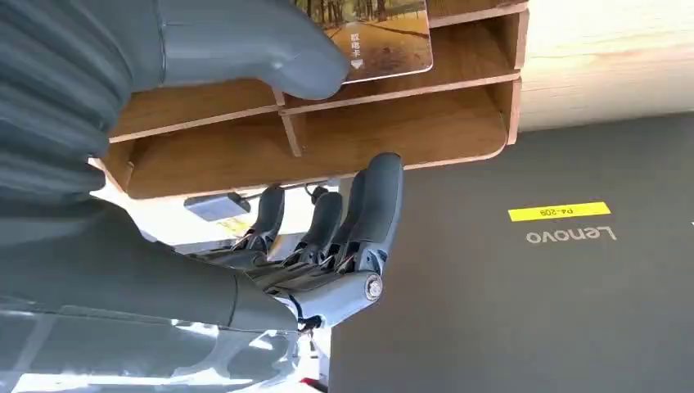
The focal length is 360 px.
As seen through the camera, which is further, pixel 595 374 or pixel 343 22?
pixel 595 374

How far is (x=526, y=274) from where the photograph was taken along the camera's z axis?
10.01 inches

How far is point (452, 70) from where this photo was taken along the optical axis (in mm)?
147

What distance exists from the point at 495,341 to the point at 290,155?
0.176 metres

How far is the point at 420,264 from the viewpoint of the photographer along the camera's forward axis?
0.906ft

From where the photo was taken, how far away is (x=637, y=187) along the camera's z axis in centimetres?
28.8

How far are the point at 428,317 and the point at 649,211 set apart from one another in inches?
7.55

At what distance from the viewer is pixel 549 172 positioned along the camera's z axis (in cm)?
31.6

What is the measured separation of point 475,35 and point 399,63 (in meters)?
0.057

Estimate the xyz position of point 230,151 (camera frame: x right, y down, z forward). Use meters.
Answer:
(-0.061, -0.025, 0.185)

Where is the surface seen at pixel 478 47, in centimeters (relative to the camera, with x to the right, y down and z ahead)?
(5.6, -6.5, 15.0)

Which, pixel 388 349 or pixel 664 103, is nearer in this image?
pixel 388 349

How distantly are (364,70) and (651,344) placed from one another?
0.236 meters

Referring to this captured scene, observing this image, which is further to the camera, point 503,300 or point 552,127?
point 552,127

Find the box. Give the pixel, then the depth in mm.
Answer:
(393, 138), 173 mm

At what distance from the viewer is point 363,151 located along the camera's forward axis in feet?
0.565

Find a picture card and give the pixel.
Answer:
[381, 38]

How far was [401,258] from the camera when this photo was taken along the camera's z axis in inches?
11.15

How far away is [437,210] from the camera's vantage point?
1.017 feet
